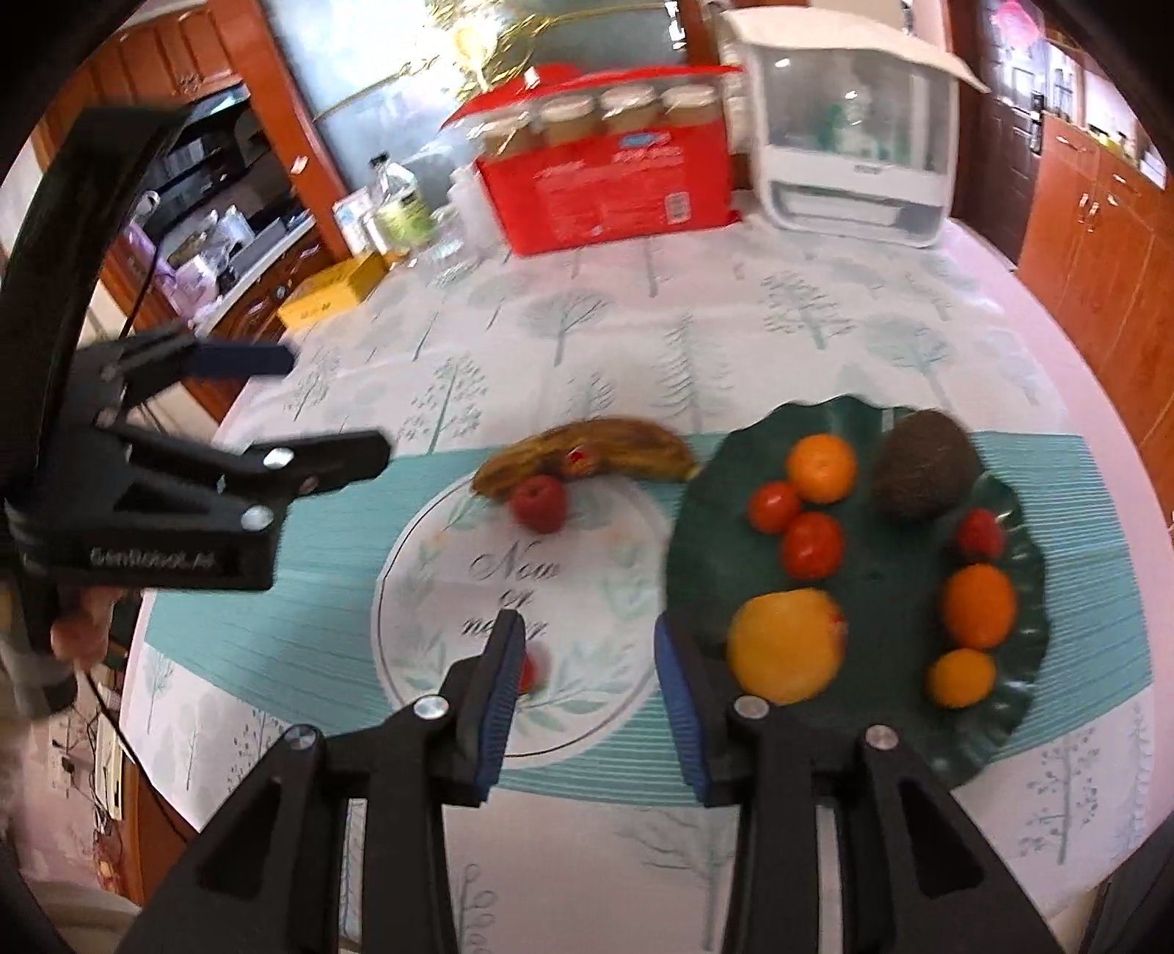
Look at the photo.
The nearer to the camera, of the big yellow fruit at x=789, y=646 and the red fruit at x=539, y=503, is the big yellow fruit.
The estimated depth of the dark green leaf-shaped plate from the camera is 0.250 m.
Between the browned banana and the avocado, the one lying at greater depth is the browned banana.
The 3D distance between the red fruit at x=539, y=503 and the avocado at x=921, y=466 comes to 0.221 m.
